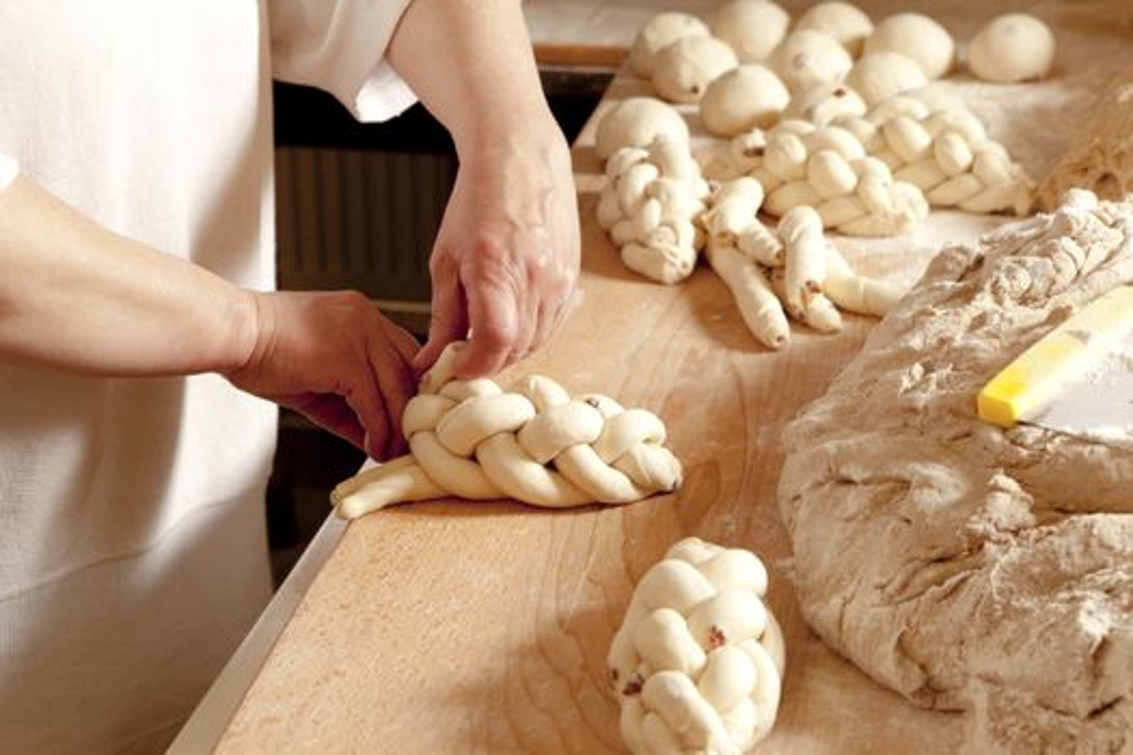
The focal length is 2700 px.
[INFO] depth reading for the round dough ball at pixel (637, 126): 227 centimetres.
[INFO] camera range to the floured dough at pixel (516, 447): 174 centimetres.
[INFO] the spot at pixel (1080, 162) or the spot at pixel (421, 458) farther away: The spot at pixel (1080, 162).
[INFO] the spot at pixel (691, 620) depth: 155 centimetres.
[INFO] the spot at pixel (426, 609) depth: 164 centimetres.
